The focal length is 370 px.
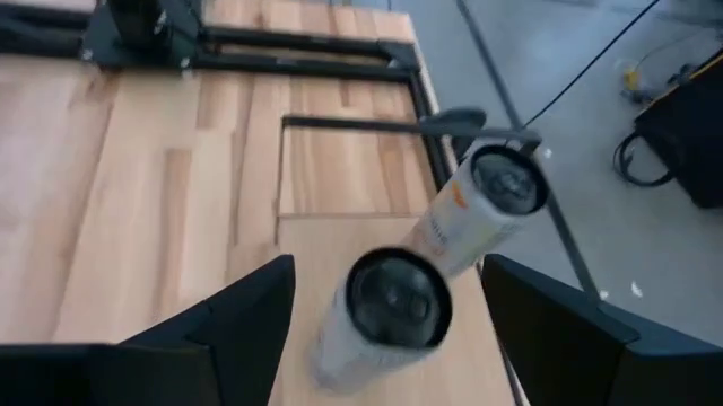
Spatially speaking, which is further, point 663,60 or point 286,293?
point 663,60

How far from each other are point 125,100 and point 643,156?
2372 millimetres

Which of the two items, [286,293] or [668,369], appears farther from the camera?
[286,293]

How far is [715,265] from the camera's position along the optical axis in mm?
1662

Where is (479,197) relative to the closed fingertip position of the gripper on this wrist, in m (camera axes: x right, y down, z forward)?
(0.062, -0.023, 0.112)

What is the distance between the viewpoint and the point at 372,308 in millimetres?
172

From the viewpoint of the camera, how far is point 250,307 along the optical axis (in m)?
0.071

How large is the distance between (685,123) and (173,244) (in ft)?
7.629

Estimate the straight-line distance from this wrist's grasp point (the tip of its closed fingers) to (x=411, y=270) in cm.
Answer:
7.9

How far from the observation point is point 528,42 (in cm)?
234.3

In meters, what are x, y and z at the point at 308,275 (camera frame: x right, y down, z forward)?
(-0.046, 0.064, 0.334)

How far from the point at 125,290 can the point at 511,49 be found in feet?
8.166

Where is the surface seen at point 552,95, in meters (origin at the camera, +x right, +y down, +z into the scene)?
(1.118, -0.639, 2.099)

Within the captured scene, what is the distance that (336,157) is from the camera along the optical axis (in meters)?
0.464

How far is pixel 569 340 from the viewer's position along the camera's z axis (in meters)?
0.070

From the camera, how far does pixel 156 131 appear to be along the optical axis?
42.7 centimetres

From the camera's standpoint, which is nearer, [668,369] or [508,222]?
[668,369]

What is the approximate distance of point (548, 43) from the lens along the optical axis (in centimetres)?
238.3

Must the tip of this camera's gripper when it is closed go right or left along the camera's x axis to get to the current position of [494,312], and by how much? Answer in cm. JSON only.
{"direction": "right", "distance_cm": 2.7}

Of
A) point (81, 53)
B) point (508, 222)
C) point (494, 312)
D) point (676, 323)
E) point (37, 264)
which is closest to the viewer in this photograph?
point (494, 312)

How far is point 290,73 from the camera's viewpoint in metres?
0.519

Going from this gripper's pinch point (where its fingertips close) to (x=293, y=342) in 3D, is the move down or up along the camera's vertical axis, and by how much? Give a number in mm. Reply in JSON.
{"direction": "down", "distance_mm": 95}

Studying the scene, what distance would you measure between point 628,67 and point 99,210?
3030mm

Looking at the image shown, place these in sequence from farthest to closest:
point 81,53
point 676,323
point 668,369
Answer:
point 676,323 > point 81,53 > point 668,369

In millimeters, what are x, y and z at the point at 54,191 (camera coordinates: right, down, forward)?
(-308, -15, 367)

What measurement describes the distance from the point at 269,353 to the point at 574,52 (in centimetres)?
291.4

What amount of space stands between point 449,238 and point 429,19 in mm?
2325
